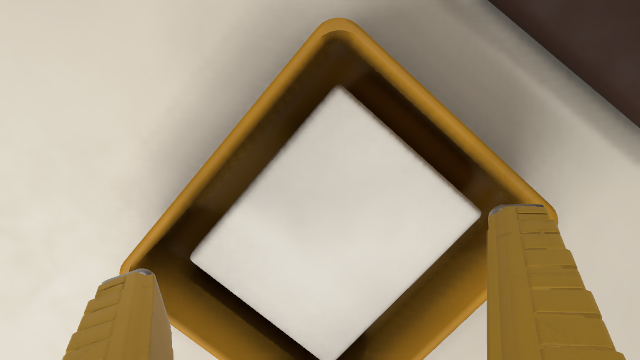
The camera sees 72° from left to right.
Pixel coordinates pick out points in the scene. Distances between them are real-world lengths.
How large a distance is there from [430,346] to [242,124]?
0.137 metres

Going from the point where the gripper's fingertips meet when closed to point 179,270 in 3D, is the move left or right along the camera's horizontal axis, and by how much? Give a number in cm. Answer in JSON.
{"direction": "left", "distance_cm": 7.9}

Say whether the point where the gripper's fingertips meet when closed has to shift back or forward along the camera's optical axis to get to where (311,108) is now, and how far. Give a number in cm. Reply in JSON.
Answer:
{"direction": "forward", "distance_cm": 6.8}

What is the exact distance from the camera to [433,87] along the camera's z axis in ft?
0.778

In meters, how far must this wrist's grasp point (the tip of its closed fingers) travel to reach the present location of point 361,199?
0.058

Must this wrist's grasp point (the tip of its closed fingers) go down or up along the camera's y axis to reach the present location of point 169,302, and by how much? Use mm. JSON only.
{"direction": "down", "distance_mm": 26}

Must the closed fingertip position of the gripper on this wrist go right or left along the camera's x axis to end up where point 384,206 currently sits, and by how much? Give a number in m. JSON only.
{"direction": "right", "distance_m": 0.030}

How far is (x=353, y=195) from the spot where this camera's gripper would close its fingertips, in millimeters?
57

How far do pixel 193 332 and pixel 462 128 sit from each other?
0.156 metres

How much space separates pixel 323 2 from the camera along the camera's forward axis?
227mm

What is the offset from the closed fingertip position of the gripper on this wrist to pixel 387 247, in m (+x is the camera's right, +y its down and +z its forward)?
(0.032, -0.001, 0.055)

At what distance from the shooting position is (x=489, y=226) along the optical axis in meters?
0.146

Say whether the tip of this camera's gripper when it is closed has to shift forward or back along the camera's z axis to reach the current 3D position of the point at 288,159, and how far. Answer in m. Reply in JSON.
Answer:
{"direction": "forward", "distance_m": 0.045}

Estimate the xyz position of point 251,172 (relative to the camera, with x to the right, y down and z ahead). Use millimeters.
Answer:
(-38, -4, 243)

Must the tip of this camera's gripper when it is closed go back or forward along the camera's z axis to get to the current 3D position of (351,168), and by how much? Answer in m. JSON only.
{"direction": "forward", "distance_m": 0.045}

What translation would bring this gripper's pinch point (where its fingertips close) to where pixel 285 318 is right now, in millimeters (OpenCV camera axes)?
(-19, 38, 65)

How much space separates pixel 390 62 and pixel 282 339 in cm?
17.1

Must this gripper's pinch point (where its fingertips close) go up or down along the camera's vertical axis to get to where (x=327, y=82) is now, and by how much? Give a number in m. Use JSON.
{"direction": "up", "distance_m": 0.085}

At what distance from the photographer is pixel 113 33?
23.2 centimetres

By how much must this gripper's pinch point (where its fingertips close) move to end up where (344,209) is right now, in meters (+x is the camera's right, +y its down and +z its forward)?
(0.010, -0.020, 0.050)
